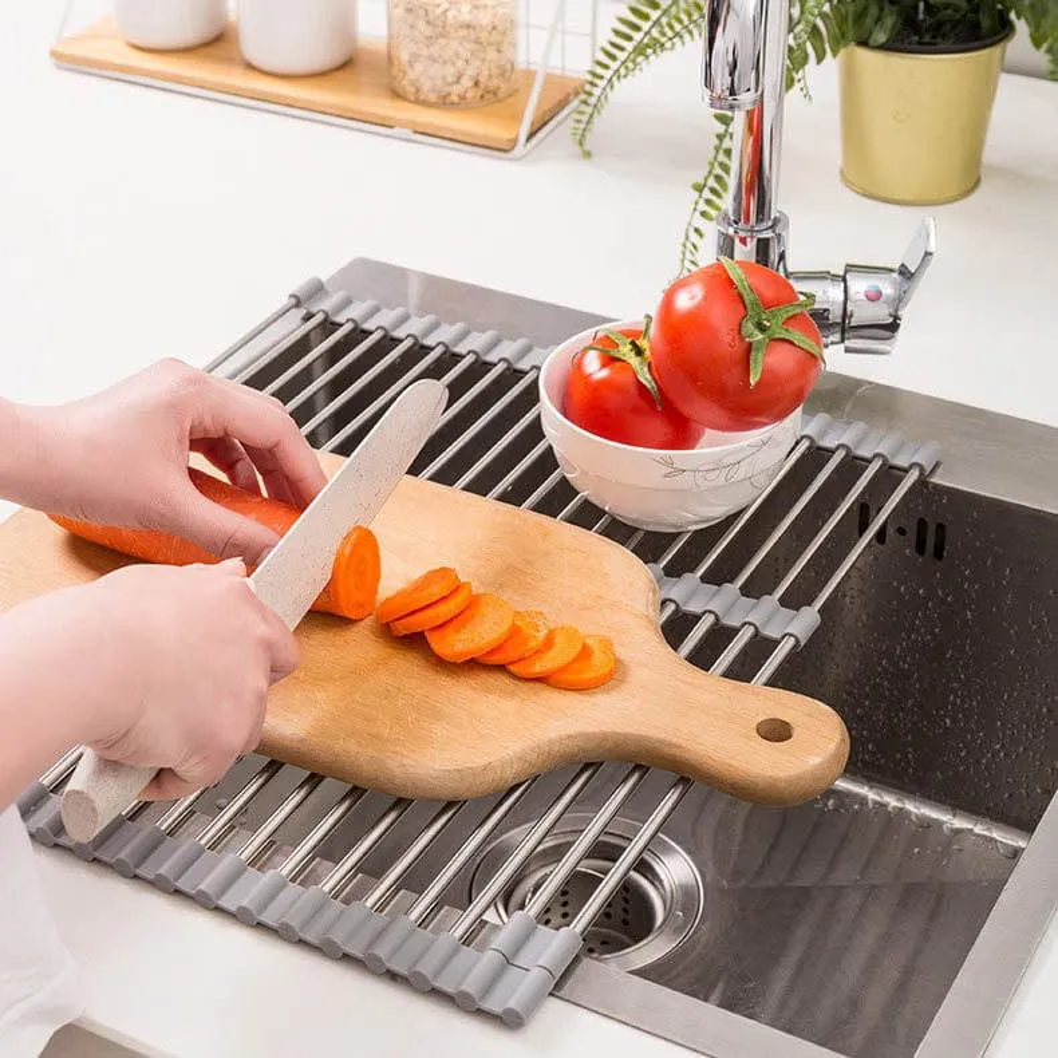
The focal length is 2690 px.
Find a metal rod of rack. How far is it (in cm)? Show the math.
Pixel: (524, 851)
Opposite edges: (454, 936), (595, 764)
Size in the image = √((595 - 454)² + (936 - 764)²) = 222 px
Actual size ≈ 9.3 cm
Distance = focal length × actual size / size in the image = 2690 × 9.3 / 222 = 112.7 cm
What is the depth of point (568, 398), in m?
1.312
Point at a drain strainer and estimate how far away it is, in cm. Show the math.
Pixel: (626, 914)
Opposite edges: (481, 863), (698, 914)
Size in the image = √((698 - 481)² + (914 - 863)²) = 223 px
Actual size ≈ 11.2 cm
Distance = focal length × actual size / size in the image = 2690 × 11.2 / 223 = 135.1 cm
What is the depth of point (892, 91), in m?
1.535
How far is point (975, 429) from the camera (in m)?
1.387
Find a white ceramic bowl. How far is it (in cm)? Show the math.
Pixel: (660, 470)
Opposite edges: (543, 425), (762, 489)
Size in the image = √((762 - 543)² + (489 - 425)²) = 228 px
Actual size ≈ 11.0 cm
Distance = focal length × actual size / size in the image = 2690 × 11.0 / 228 = 129.8 cm
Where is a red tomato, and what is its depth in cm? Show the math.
Pixel: (727, 350)
Opposite edges: (662, 299), (808, 394)
Size in the image = √((808 - 662)² + (394 - 299)²) = 174 px
Actual size ≈ 8.1 cm
Distance = focal length × actual size / size in the image = 2690 × 8.1 / 174 = 125.2 cm
